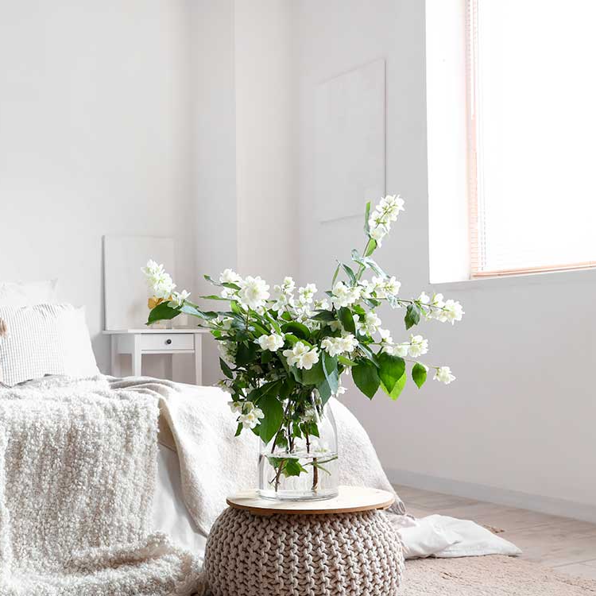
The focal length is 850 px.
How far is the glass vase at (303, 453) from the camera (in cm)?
202.0
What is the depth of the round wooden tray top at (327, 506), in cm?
201.2
